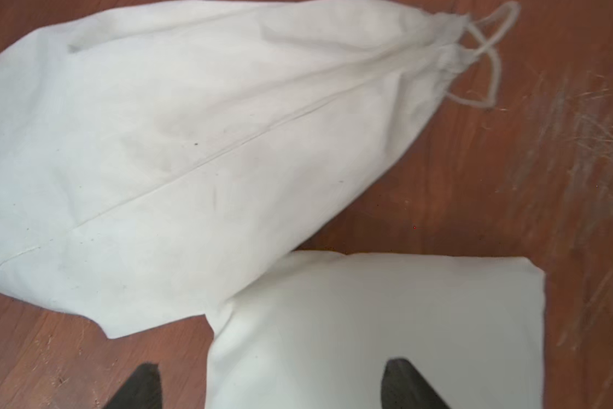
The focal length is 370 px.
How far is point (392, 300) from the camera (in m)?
0.167
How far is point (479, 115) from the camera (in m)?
0.257
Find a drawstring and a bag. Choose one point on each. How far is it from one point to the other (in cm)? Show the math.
Drawstring: pixel (507, 11), depth ≈ 27.8 cm
Bag: pixel (182, 130), depth ≈ 18.2 cm
Gap across the image ≈ 24.0 cm
Depth gap = 27.8 − 18.2 = 9.6 cm
Total distance = √(gap across the image² + depth gap²) = √(24.0² + 9.6²) = 25.8 cm
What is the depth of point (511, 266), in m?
0.200
